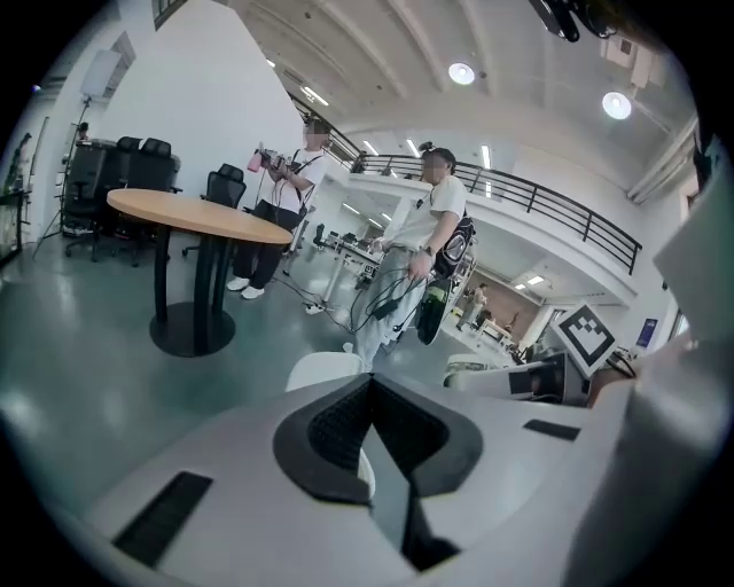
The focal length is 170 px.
Prompt: Is it point (225, 164) or point (473, 195) that's farther from the camera? Reply in plain English.
Response: Point (473, 195) is further.

Prompt: If you stretched a string from point (229, 154) straight to point (345, 360), how long would it be? Reply in plain English.
Response: approx 3.05 m

Prompt: Checking: how far is point (414, 145) from my camera right now? Reply in plain English.
Response: 5.08 m, roughly.

Prompt: please estimate depth for point (345, 360)
Reply in plain English.
Response: I'd say 0.37 m.

Prompt: What distance is there between point (473, 195) and point (346, 321)? Reply in plain English.
Response: ~3.22 m

Prompt: Report the depth value at point (332, 333). Reply in plain English.
Response: Approximately 1.52 m.

